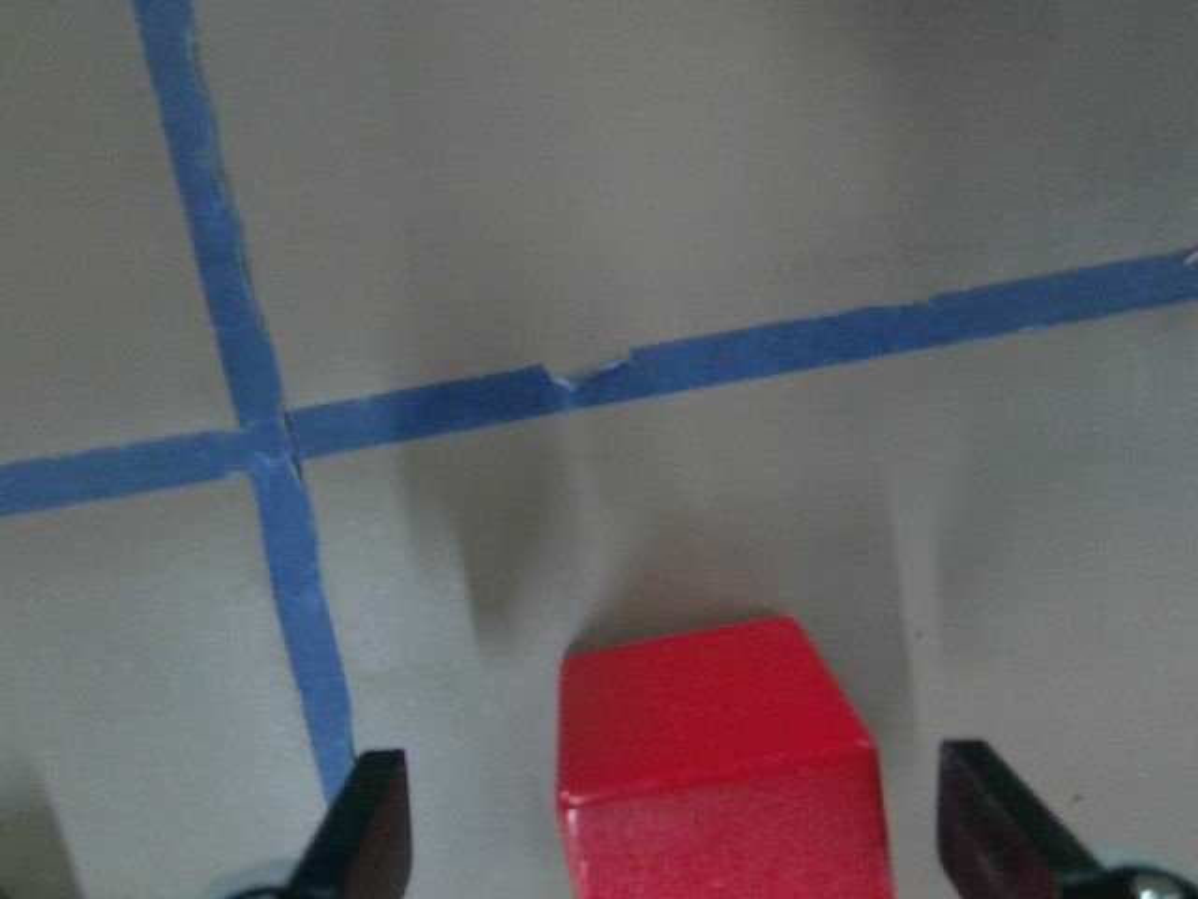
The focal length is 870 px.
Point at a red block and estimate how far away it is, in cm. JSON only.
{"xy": [717, 759], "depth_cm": 13.4}
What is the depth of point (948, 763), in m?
0.14
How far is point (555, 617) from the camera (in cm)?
17.4
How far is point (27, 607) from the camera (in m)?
0.17
